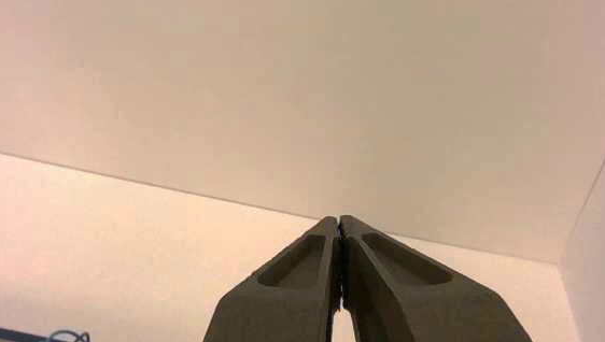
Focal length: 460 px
Input: Relative to the camera, is the point at (362, 319) nearer than the point at (283, 282)? (yes/no)
Output: no
Input: Does the point at (92, 97) appear deeper in the image than the point at (203, 28)? (yes/no)
Output: yes
Input: Depth of the point at (545, 298) from the viewer in cm? A rough figure will do.
Output: approx. 62 centimeters
Input: What's the distance between the point at (283, 282) and the point at (324, 203) in cm? A rough figure will do.
Output: approx. 61 centimeters
Input: Work out how far the point at (48, 146) is from the camera's viewpoint. Answer in cm. A rough figure will do.
Output: approx. 75 centimeters
Input: From where this photo was taken, how far away is the point at (324, 203) in cm? A rough figure will do.
Output: approx. 70 centimeters
